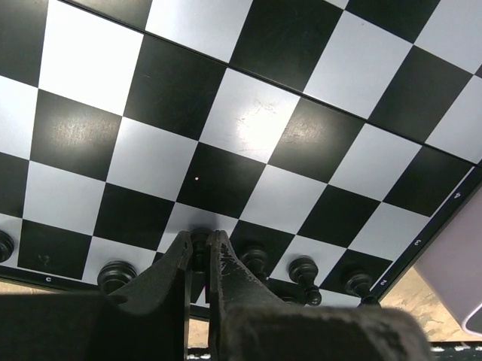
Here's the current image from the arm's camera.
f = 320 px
- How far am I from the small black pawn at pixel 303,268, measured at the fingertips?
- 0.058m.
